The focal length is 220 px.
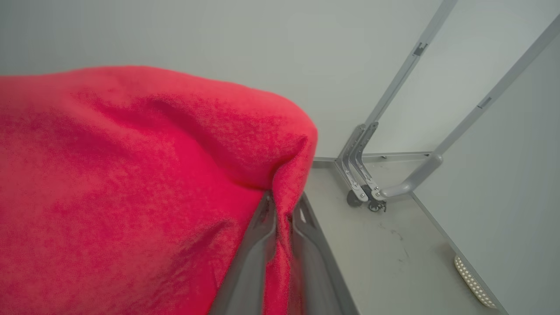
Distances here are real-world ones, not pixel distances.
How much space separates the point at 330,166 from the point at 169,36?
0.650 meters

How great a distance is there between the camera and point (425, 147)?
3.300 ft

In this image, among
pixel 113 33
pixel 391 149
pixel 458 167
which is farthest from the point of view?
pixel 391 149

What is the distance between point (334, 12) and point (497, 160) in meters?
0.539

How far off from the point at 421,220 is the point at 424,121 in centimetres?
39.5

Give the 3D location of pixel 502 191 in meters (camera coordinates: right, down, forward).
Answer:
(0.551, 0.042, 0.511)

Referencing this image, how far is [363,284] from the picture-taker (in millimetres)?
558

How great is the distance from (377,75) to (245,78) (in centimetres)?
39.5

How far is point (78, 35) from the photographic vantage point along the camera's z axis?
381 millimetres

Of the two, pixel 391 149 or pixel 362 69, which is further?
pixel 391 149

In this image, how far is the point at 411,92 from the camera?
0.718m

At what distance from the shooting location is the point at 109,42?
0.405 metres

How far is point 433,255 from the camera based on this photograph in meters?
0.687

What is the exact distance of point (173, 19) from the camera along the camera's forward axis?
41.1 centimetres

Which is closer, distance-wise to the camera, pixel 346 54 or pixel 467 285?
pixel 346 54

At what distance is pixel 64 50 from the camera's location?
0.390 m

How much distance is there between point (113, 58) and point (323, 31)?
459 mm

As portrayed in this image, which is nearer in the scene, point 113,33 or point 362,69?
point 113,33

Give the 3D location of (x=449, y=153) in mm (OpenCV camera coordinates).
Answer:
(507, -63, 628)

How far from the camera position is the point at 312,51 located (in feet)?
1.754

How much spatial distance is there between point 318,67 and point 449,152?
460 mm

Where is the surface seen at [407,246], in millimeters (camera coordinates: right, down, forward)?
(412, 232, 684)

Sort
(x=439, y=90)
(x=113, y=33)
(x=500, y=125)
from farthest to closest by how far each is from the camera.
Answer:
(x=439, y=90) → (x=500, y=125) → (x=113, y=33)
